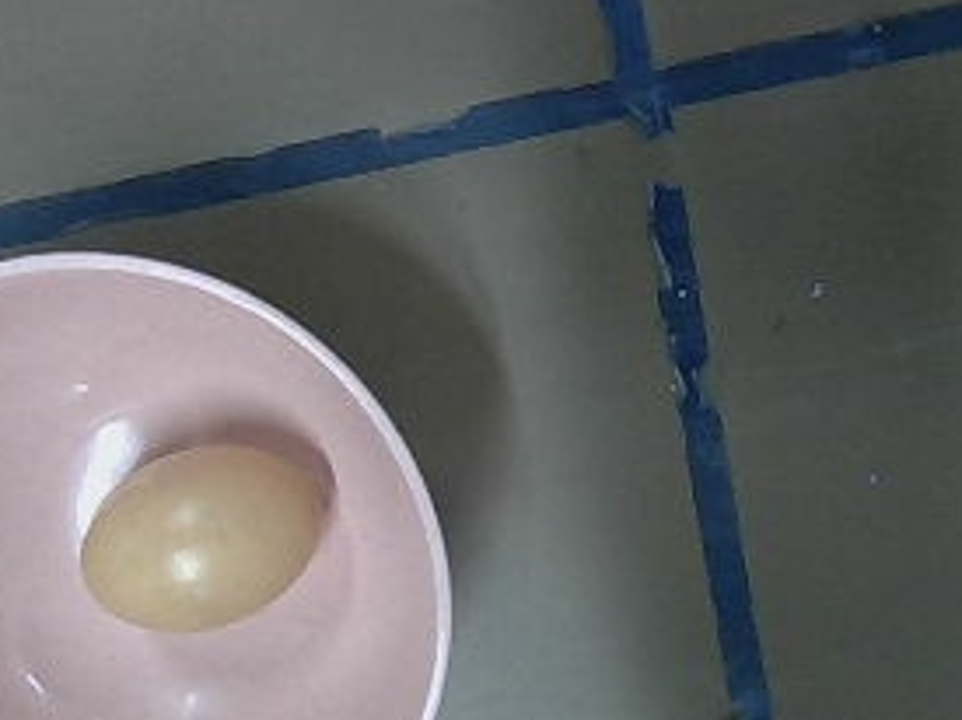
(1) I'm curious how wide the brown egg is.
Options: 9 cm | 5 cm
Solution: 5 cm
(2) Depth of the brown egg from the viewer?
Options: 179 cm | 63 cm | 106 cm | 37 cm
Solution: 37 cm
